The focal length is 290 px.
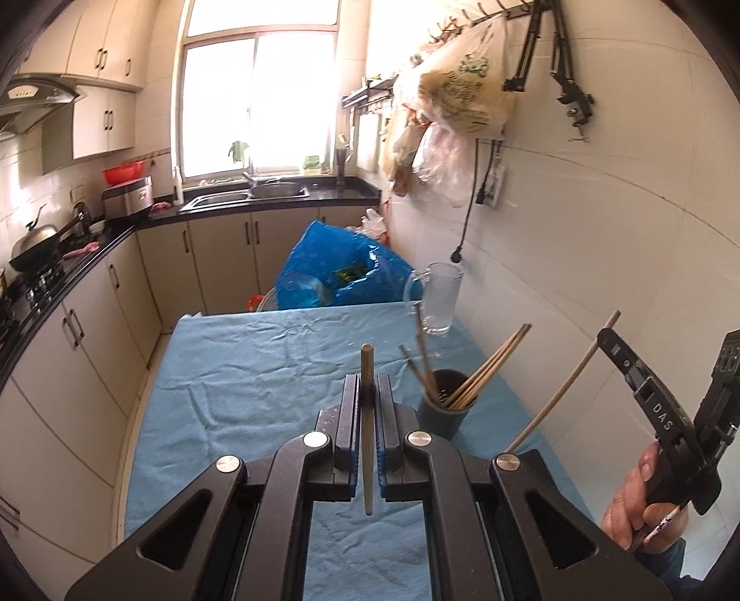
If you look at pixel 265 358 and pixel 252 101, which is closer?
pixel 265 358

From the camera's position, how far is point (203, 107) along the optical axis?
1.380 metres

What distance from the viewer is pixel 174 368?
0.476 metres

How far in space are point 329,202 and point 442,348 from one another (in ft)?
3.743

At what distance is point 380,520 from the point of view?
301 mm

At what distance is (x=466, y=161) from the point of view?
0.687 m

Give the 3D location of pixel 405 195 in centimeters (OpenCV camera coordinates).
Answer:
(16.4, -49.1, 114.4)

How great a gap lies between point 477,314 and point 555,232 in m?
0.365

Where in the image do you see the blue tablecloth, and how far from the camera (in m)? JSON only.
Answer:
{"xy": [240, 369], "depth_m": 0.506}

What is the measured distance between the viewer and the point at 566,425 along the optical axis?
0.474 m

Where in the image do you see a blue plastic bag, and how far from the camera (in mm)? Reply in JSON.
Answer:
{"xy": [338, 268], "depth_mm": 970}

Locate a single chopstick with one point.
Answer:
[368,429]

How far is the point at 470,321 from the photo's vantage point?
832mm

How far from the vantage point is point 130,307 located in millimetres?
1134

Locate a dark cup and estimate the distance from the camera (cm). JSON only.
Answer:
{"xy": [445, 413], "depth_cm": 35.9}

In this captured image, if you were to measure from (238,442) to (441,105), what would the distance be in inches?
30.52

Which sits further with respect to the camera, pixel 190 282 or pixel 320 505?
pixel 190 282

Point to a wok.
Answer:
[35, 246]

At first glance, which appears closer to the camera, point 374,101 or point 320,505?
point 320,505

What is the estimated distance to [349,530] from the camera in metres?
0.285

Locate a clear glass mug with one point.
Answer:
(439, 295)

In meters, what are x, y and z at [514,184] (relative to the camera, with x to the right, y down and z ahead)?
(0.356, -0.302, 0.573)

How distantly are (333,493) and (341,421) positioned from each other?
2.7 centimetres
